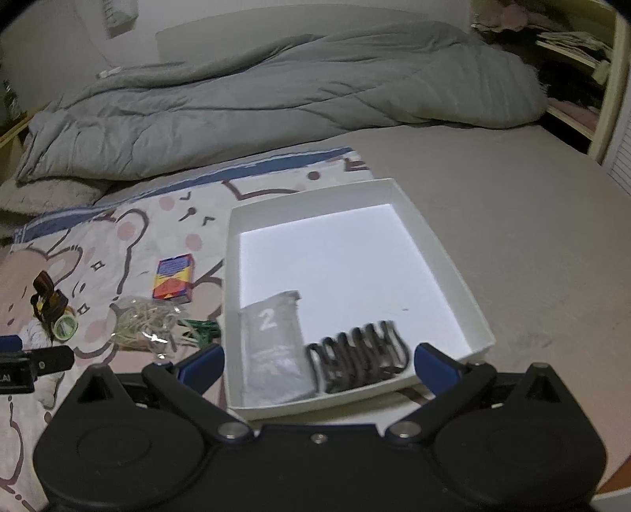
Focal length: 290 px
Is pixel (185, 284) at a shallower depth than pixel (94, 228)? Yep
pixel (249, 71) further than 400 mm from cam Yep
For pixel (81, 243) and pixel (501, 323), which is farther from the camera? Pixel (81, 243)
Pixel (264, 210) and pixel (368, 179): which one is nearer to the camera? Pixel (264, 210)
Estimate the real-world distance between pixel (81, 243) and pixel (249, 71). About 699 mm
